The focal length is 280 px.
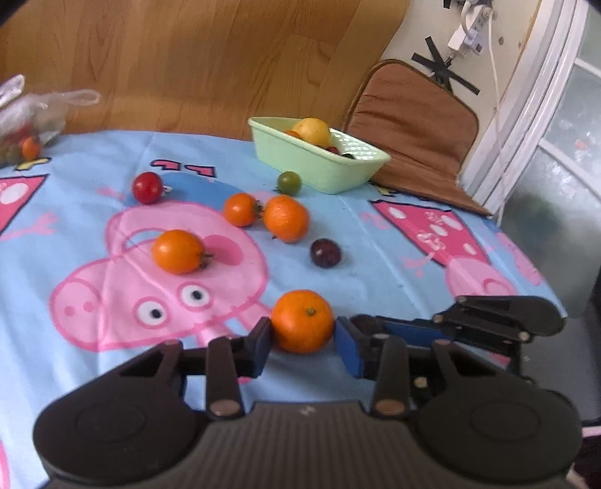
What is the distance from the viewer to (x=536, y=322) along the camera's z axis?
0.458 ft

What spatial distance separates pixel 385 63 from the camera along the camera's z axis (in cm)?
42.0

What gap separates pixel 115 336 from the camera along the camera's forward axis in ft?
0.421

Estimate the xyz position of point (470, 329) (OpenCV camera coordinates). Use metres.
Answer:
(0.106, 0.046, 0.155)

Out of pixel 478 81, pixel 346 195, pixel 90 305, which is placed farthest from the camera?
pixel 478 81

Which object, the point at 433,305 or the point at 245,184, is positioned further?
the point at 245,184

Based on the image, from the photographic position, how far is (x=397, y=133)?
0.528m

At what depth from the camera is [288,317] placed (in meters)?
0.141

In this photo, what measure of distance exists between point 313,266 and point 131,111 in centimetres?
40.1

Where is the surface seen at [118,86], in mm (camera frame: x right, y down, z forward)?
(-307, -280, 311)

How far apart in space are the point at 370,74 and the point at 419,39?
14.5 centimetres

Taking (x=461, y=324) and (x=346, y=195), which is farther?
(x=346, y=195)

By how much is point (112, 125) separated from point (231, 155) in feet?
0.743

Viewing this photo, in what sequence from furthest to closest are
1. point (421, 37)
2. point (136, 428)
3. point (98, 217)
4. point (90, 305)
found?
point (421, 37)
point (98, 217)
point (90, 305)
point (136, 428)

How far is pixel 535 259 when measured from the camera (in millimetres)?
526

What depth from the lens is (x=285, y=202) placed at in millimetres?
226

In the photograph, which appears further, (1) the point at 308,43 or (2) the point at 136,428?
(1) the point at 308,43

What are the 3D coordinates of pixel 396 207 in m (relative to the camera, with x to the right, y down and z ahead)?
(0.126, -0.072, 0.378)

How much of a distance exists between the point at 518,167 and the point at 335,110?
19.38 inches

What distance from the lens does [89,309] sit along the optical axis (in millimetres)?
131

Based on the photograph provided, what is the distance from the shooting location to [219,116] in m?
0.416

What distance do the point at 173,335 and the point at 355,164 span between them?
256 millimetres

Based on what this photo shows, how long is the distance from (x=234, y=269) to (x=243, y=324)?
4.7cm
